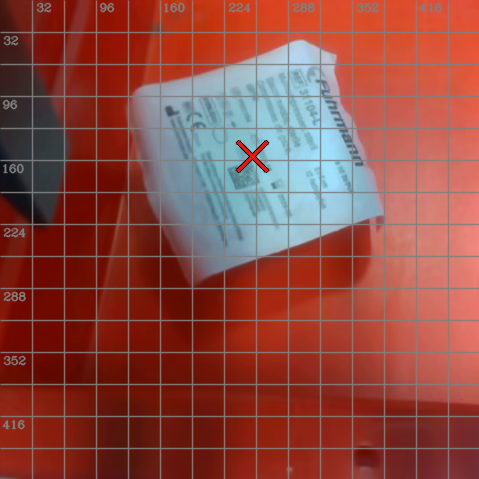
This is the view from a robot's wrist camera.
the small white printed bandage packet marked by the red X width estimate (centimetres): 7.3
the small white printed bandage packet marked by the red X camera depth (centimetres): 19.5
